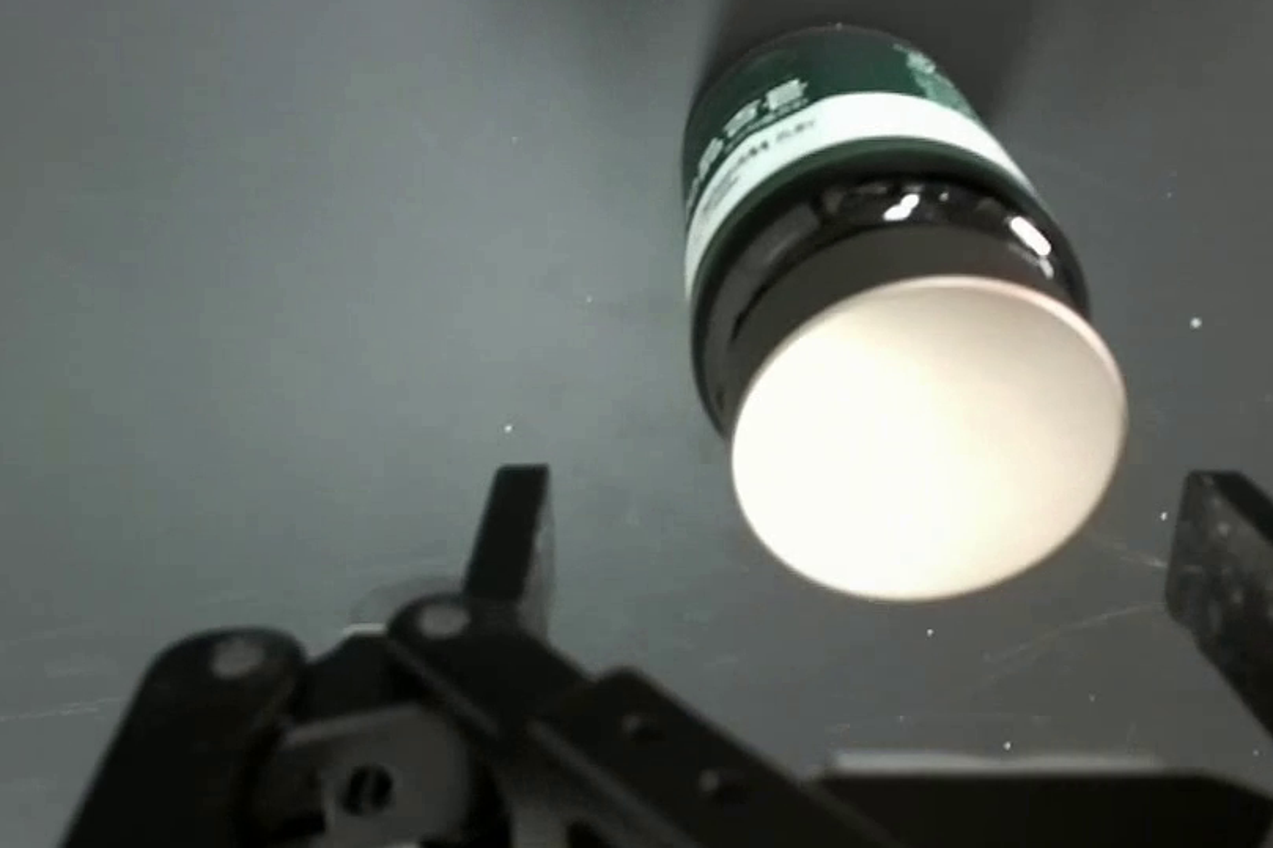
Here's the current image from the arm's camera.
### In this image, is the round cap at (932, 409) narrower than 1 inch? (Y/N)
N.

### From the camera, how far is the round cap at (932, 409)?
Estimated at 0.169 metres.

